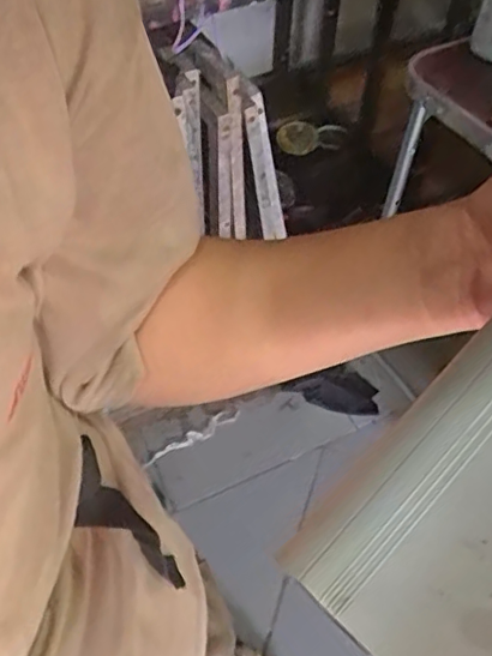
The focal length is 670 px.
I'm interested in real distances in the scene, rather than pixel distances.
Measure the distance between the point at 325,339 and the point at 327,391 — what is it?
3.761 ft

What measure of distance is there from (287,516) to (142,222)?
1.120 m

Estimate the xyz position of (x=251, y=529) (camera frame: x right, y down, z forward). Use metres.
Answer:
(0.009, 0.378, 1.287)

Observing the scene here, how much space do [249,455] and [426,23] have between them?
92.2 centimetres

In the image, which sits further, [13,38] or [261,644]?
[261,644]

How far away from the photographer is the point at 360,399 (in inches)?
54.50

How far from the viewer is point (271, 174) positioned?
121.9cm

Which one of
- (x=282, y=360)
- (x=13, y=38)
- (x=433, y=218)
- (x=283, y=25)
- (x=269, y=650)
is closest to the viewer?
(x=13, y=38)

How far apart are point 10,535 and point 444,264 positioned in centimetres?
18.8

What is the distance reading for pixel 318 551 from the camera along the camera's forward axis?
126.0cm

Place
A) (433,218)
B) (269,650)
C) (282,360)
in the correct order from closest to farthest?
1. (433,218)
2. (282,360)
3. (269,650)

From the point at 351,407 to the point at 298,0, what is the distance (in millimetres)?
1114

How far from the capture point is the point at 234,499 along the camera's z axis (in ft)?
4.291

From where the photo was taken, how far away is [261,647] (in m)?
1.126

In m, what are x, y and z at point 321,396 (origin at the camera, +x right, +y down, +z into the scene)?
(0.156, 0.142, 1.418)

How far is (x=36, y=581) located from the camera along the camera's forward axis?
0.259 metres

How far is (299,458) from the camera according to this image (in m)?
1.347

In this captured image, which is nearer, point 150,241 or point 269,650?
point 150,241

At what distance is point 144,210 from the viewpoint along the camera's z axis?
26.0cm

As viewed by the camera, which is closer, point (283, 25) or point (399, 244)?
point (399, 244)

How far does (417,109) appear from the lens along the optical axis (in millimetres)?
1026

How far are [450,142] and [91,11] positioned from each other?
859 millimetres

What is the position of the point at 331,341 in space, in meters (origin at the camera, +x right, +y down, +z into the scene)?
(0.035, 0.005, 0.279)
